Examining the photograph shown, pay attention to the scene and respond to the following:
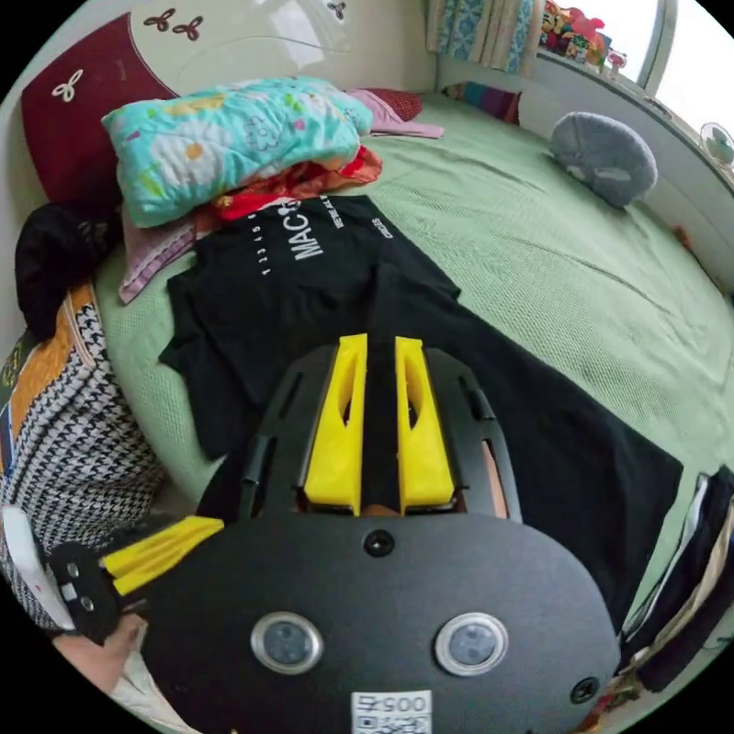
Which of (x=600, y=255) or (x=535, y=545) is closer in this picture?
(x=535, y=545)

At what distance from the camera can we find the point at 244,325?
0.991 feet

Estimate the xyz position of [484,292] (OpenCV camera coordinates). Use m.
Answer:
(0.163, -0.103, 0.322)

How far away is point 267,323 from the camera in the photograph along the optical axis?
0.981ft

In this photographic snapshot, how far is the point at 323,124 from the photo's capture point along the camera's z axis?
33.4cm

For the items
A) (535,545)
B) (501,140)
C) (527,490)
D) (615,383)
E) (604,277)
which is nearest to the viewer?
(535,545)

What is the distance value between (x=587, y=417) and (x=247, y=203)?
0.60m

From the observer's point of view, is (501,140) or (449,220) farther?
(501,140)

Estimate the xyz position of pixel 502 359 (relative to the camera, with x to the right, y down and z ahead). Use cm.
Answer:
(15.4, -0.7, 26.4)

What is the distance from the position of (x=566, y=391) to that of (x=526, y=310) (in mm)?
128

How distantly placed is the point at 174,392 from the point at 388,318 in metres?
0.29

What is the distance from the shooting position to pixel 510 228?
1.277 ft

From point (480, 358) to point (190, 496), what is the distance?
1.272 feet

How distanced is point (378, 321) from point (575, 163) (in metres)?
1.00

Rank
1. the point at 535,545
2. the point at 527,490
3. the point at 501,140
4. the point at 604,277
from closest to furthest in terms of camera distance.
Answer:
1. the point at 535,545
2. the point at 527,490
3. the point at 604,277
4. the point at 501,140

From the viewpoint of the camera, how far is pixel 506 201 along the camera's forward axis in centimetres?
43.4

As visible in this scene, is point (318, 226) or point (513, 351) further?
point (318, 226)

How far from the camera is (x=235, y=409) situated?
27.3cm

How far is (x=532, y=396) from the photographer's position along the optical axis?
0.25 meters

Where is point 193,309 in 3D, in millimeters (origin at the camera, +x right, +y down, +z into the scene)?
(-253, -78, 319)

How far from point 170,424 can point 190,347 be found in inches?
4.16

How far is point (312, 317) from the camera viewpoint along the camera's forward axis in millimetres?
296

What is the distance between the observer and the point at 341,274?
0.32 metres
